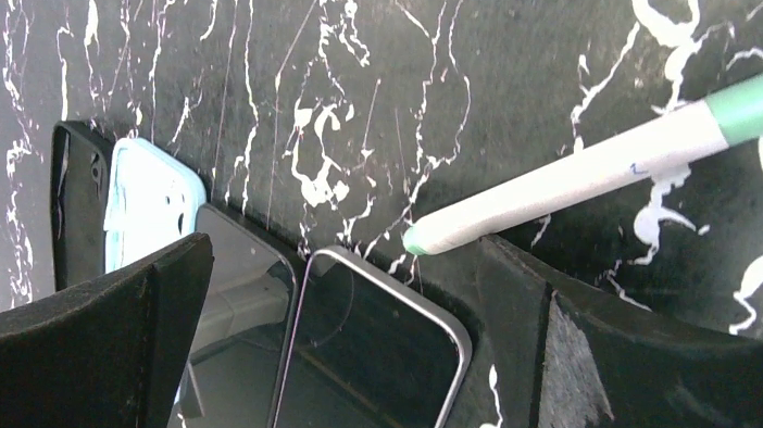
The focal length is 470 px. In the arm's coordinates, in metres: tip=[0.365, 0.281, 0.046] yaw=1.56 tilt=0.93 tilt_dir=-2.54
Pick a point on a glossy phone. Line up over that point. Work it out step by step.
Glossy phone: pixel (379, 352)
Going straight down, the gripper lands at: (393, 226)
Offset right in the picture ~ -0.001 m
Offset up in the picture ~ -0.048 m
Picture right, in the arm's axes = (cos(yaw), sin(yaw)) = (cos(1.56), sin(1.56)) = (0.011, 1.000)
Picture up, in the arm's axes = (-sin(yaw), cos(yaw)) = (-1.000, 0.011)
Move = offset right * picture right + offset up * picture up = -0.001 * (0.011, 1.000) + (-0.048) * (-1.000, 0.011) = (0.048, -0.002) m
Target = tip + move = (0.365, 0.281) + (0.048, -0.002) = (0.413, 0.279) m
Distance to move = sqrt(0.048**2 + (-0.002)**2) = 0.048 m
Already lined up (within 0.02 m)? 0.048 >= 0.02, so no
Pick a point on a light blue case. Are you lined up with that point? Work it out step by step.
Light blue case: pixel (155, 188)
Going straight down, the gripper lands at: (393, 226)
Offset right in the picture ~ -0.150 m
Offset up in the picture ~ 0.000 m
Picture right, in the arm's axes = (cos(yaw), sin(yaw)) = (cos(1.56), sin(1.56)) = (0.011, 1.000)
Picture up, in the arm's axes = (-sin(yaw), cos(yaw)) = (-1.000, 0.011)
Move = offset right * picture right + offset up * picture up = -0.150 * (0.011, 1.000) + 0.000 * (-1.000, 0.011) = (-0.002, -0.150) m
Target = tip + move = (0.365, 0.281) + (-0.002, -0.150) = (0.363, 0.131) m
Distance to move = sqrt((-0.002)**2 + (-0.150)**2) = 0.150 m
Lined up (within 0.02 m)? 0.150 >= 0.02, so no
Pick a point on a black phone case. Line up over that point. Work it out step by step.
Black phone case: pixel (82, 150)
Going straight down, the gripper lands at: (393, 226)
Offset right in the picture ~ -0.235 m
Offset up in the picture ~ 0.017 m
Picture right, in the arm's axes = (cos(yaw), sin(yaw)) = (cos(1.56), sin(1.56)) = (0.011, 1.000)
Picture up, in the arm's axes = (-sin(yaw), cos(yaw)) = (-1.000, 0.011)
Move = offset right * picture right + offset up * picture up = -0.235 * (0.011, 1.000) + 0.017 * (-1.000, 0.011) = (-0.020, -0.235) m
Target = tip + move = (0.365, 0.281) + (-0.020, -0.235) = (0.345, 0.046) m
Distance to move = sqrt((-0.020)**2 + (-0.235)**2) = 0.236 m
Already lined up (within 0.02 m)? 0.236 >= 0.02, so no
